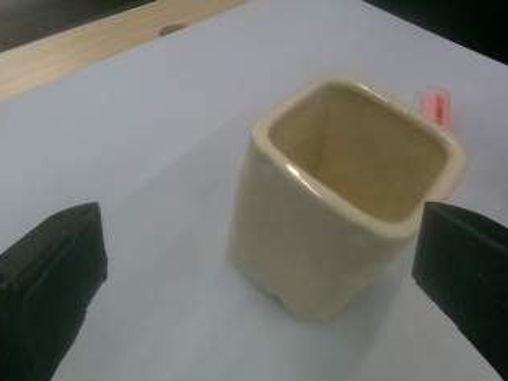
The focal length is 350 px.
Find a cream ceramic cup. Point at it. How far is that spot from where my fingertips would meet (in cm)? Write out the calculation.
Where the fingertips would meet: pixel (257, 215), depth ≈ 11.2 cm
Cream ceramic cup: pixel (350, 158), depth ≈ 20.8 cm
Ahead = object depth - fingertip depth = 20.8 - 11.2 = 9.6 cm
Right of the fingertips ≈ 6.5 cm
Down from the fingertips ≈ -2.8 cm
Distance = √(ahead² + right² + down²) = √(9.6² + 6.5² + (-2.8)²) = 11.9 cm
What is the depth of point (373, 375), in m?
0.196
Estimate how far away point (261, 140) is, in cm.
14.6
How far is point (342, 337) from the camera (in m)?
0.207
